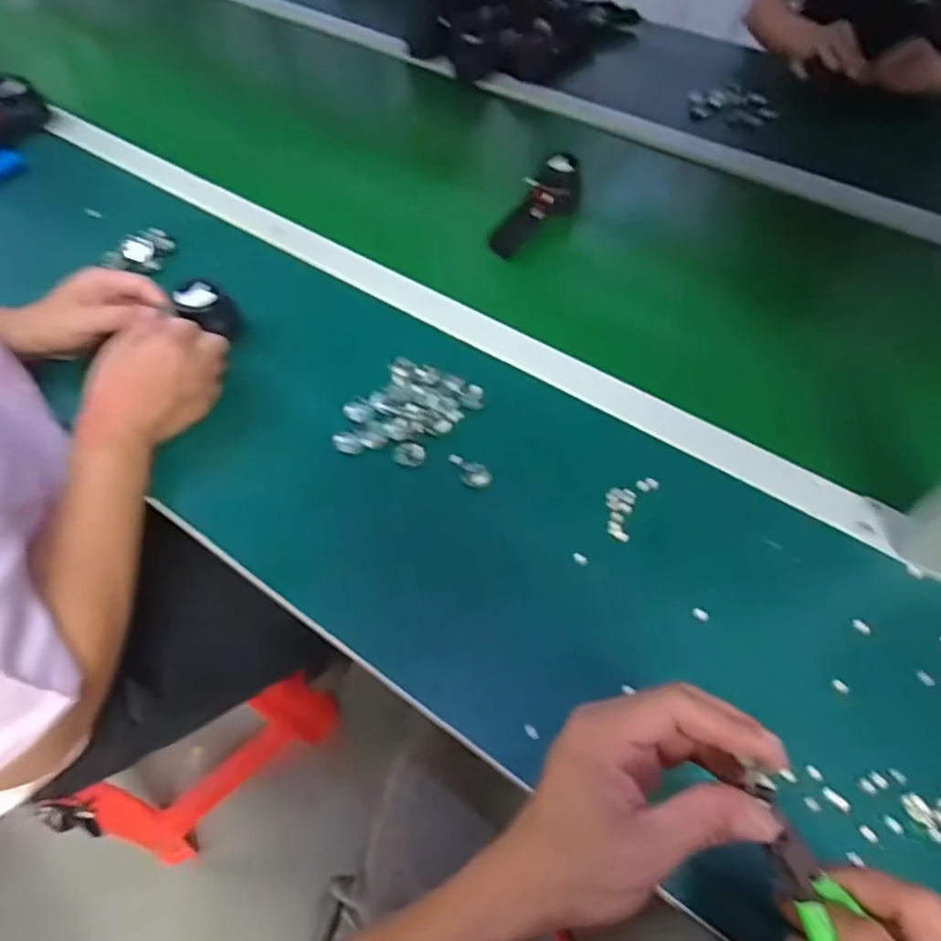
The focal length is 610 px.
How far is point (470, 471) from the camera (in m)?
0.521
